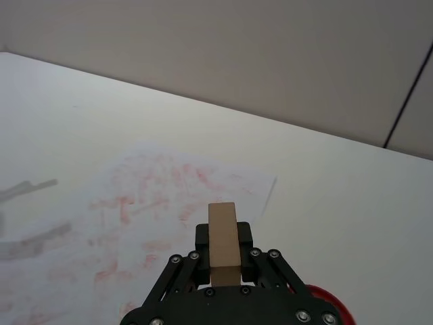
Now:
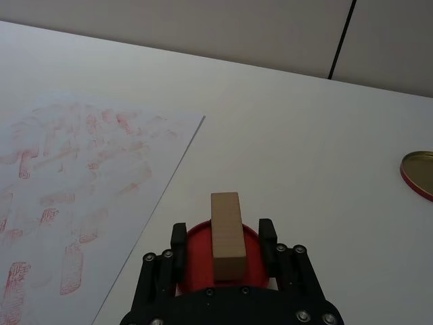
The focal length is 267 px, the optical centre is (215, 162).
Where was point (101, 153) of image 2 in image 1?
[188, 205]
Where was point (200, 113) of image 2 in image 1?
[271, 174]
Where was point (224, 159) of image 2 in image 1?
[298, 222]
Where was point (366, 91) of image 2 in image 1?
[425, 165]
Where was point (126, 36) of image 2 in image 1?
[196, 94]
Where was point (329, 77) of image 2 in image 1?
[385, 145]
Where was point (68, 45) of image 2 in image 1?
[146, 98]
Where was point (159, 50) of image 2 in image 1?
[226, 109]
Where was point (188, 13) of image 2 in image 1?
[258, 82]
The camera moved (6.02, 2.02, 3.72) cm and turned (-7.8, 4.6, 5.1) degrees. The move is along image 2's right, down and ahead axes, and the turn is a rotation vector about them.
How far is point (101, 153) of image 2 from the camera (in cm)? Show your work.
In image 1: (188, 205)
Lens distortion: small
With the camera's turn undone = (188, 205) rotated by (7.8, -4.6, -5.1) degrees = (169, 172)
Disparity in x = 169 - 101 = 68 px
Pixels from centre = 169 - 215 = -46 px
Depth = (focal length · move right - pixels from centre · move ahead) / disparity = (267 · 6.02 - (-46) · 3.72) / 68 = (1607.34 - (-171.12)) / 68 = 1778.46 / 68 = 26.2 cm
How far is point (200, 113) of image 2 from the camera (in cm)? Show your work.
In image 1: (271, 174)
Lens distortion: small
With the camera's turn undone = (271, 174) rotated by (7.8, -4.6, -5.1) degrees = (248, 134)
Disparity in x = 248 - 200 = 48 px
Pixels from centre = 248 - 215 = 33 px
Depth = (focal length · move right - pixels from centre · move ahead) / disparity = (267 · 6.02 - 33 · 3.72) / 48 = (1607.34 - 122.76) / 48 = 1484.58 / 48 = 30.9 cm
